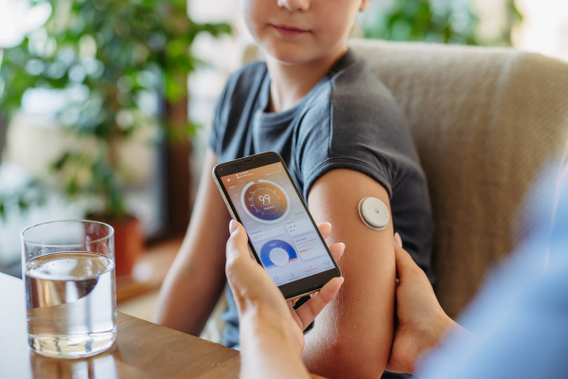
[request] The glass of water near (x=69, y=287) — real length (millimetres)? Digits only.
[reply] 109
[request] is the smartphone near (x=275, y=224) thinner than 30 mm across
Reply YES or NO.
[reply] NO
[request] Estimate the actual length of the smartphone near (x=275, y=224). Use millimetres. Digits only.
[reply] 135
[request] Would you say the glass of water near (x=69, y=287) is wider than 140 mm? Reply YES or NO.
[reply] NO
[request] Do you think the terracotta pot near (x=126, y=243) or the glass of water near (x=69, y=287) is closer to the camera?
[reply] glass of water
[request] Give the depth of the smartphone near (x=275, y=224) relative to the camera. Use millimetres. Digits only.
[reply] 681
